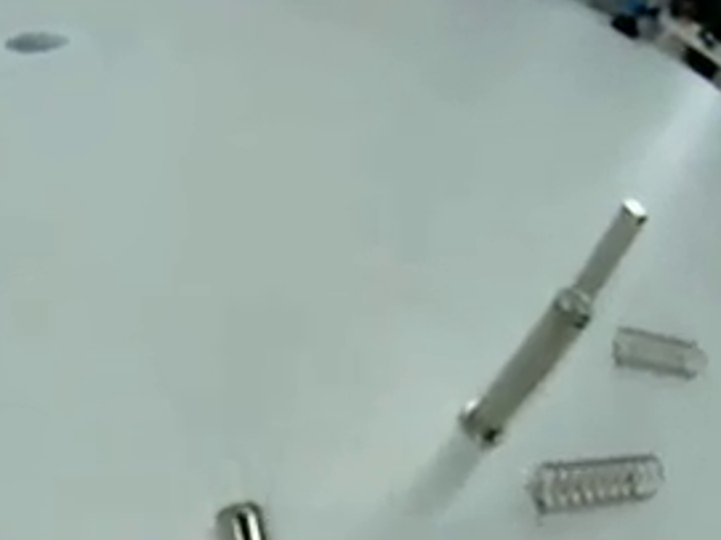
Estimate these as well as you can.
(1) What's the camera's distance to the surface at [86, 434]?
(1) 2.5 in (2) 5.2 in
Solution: (2)
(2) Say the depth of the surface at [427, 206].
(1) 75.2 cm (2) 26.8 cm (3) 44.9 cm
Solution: (2)
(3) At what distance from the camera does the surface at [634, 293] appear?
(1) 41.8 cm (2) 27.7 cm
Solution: (2)
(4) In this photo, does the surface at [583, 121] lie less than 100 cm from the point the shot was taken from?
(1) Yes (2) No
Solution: (1)
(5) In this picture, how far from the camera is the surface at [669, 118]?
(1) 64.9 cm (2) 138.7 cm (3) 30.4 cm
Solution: (1)
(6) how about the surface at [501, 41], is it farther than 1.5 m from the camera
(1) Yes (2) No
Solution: (2)
